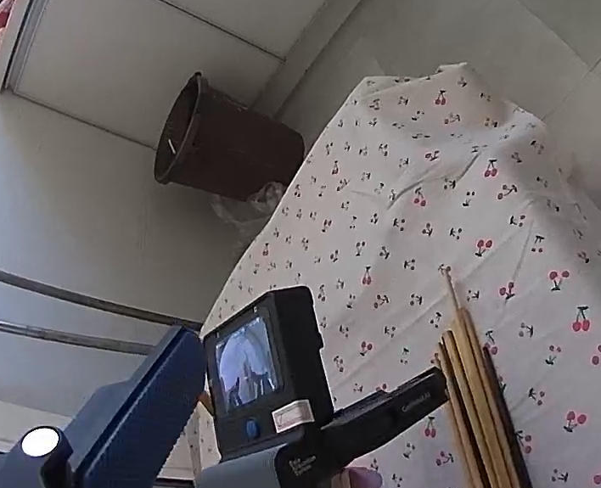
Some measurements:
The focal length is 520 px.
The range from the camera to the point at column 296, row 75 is 1.33m.
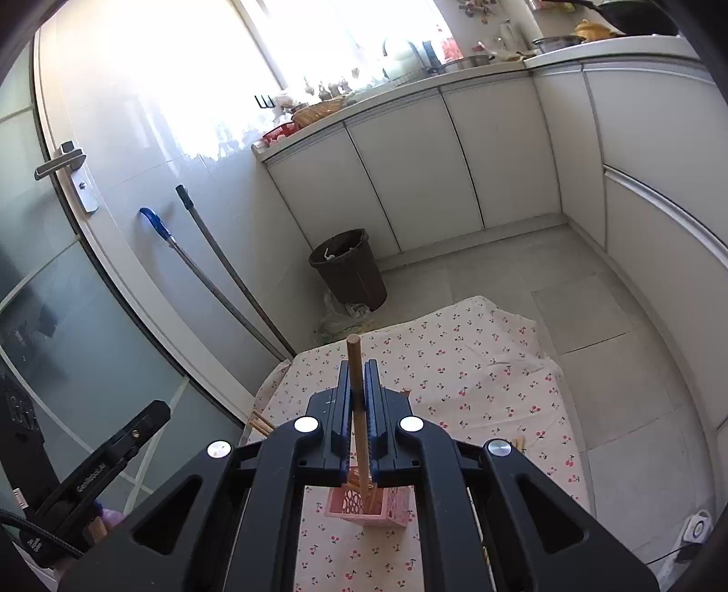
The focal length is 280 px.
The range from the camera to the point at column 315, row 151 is 1.05m.
